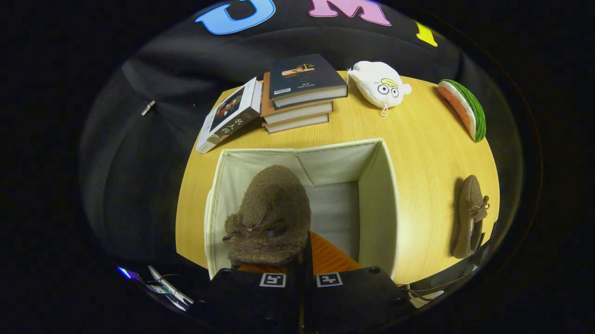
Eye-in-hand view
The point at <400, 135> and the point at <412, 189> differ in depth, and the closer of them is the point at <412, 189>.
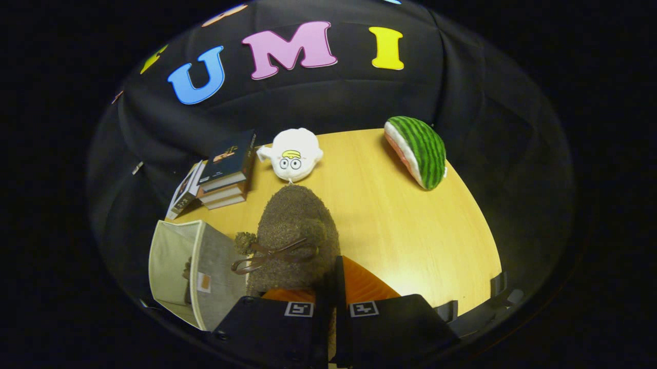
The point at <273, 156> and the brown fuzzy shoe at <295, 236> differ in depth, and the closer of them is the brown fuzzy shoe at <295, 236>.
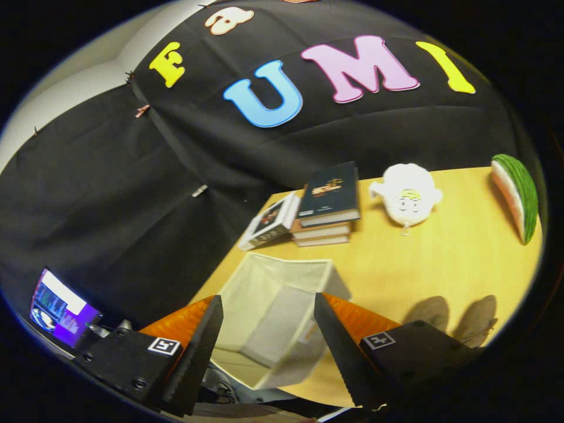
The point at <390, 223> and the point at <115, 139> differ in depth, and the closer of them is the point at <390, 223>.
